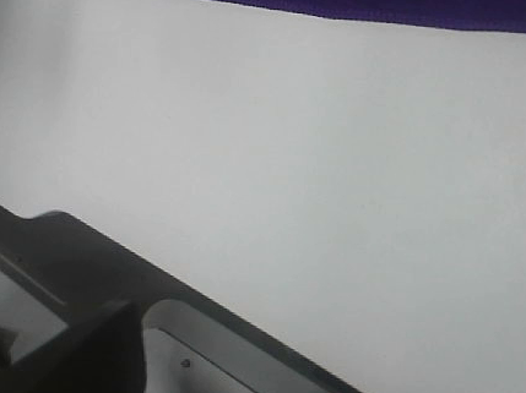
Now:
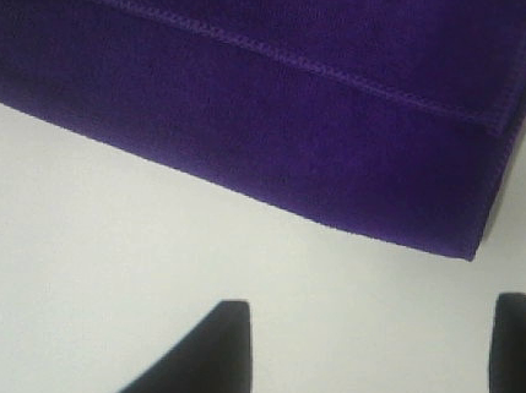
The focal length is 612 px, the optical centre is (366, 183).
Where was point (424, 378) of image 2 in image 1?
out of view
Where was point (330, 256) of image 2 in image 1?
out of view
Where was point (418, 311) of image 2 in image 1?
out of view
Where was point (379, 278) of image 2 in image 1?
out of view
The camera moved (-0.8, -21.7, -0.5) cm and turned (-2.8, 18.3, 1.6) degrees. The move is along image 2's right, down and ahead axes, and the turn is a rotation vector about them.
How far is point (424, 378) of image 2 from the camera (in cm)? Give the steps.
In image 1: out of view, so can't triangulate
Estimated depth ≈ 23.9 cm
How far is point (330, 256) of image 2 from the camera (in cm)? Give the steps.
In image 1: out of view, so can't triangulate
Estimated depth ≈ 23.8 cm
